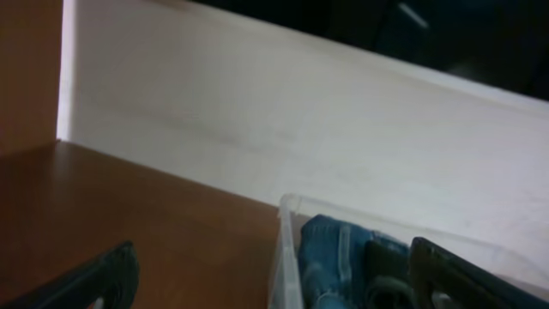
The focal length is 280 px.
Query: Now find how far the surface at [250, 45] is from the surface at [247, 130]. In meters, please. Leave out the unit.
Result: 0.182
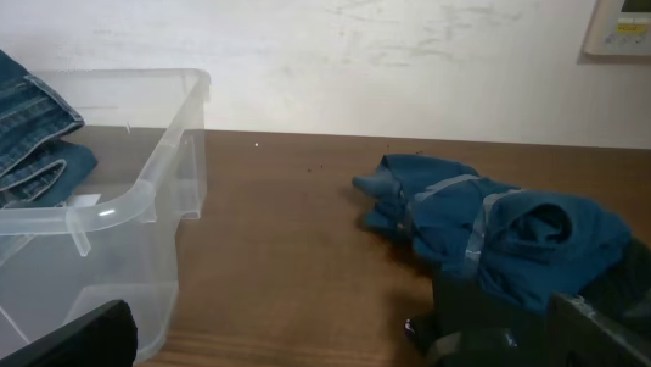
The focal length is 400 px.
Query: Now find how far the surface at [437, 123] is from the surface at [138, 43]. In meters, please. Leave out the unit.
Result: 0.467
